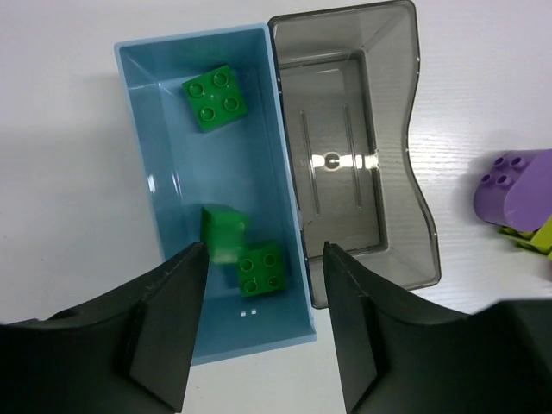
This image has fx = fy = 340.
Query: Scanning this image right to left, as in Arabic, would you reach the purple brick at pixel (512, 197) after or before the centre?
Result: before
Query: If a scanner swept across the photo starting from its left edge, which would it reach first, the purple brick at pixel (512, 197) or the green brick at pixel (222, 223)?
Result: the green brick
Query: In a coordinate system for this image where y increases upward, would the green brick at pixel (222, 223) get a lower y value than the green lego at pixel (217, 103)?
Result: yes
